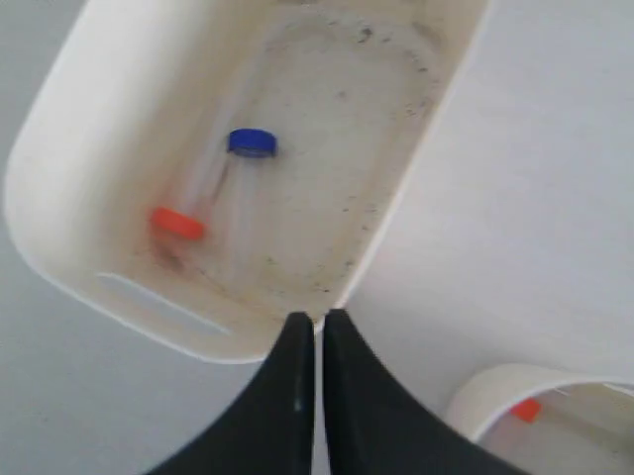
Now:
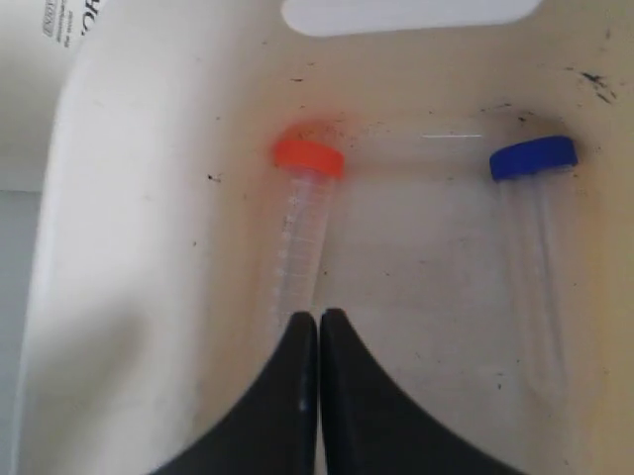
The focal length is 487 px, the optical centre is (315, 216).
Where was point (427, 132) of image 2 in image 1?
[614, 408]
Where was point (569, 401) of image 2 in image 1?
out of view
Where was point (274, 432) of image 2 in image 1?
on the gripper
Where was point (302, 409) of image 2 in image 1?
on the gripper
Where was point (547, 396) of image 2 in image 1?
out of view
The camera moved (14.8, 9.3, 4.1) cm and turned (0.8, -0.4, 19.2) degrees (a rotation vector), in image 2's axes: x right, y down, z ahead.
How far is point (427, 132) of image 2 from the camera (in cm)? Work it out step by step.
Match in image 1: (614, 408)
Lens distortion: small
With the camera's turn undone = (614, 408) rotated by (-0.8, 0.4, -19.2) degrees = (668, 306)
Shift in x = 668 - 427 = 241 px
Pixels from centre = 668 - 315 = 353 px
Depth = (focal length × move right - pixels from centre × move ahead) / shift = (487 × 14.8 - 353 × 4.1) / 241 = (7207.6 - 1447.3) / 241 = 5760.3 / 241 = 23.9 cm
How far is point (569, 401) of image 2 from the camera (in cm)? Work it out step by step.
Match in image 1: out of view, so can't triangulate
Depth ≈ 21.2 cm
